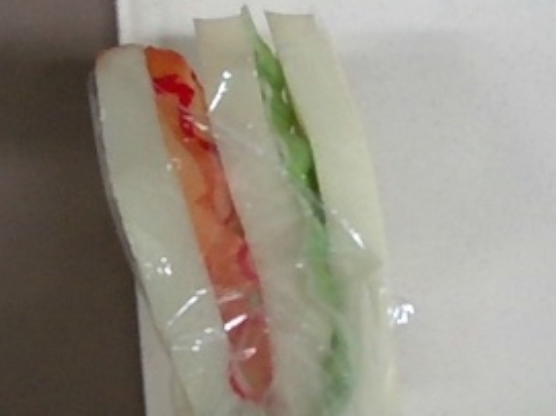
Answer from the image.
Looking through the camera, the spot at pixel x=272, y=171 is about 14.3 cm away.
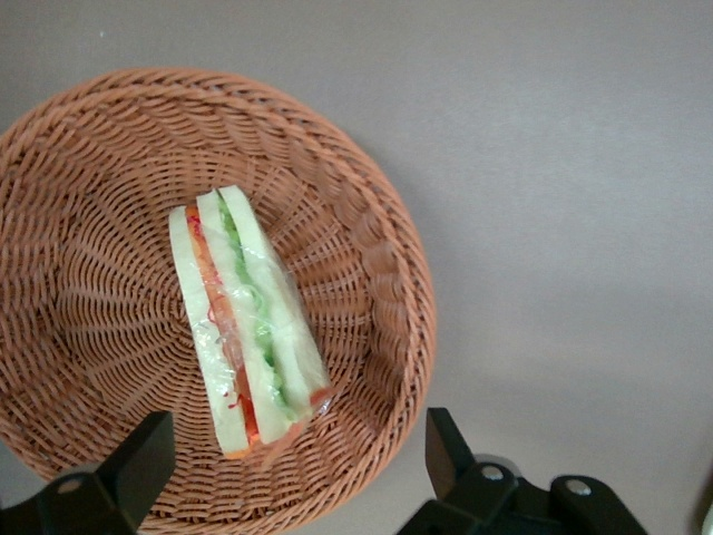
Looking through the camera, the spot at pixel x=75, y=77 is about 27.9 cm away.
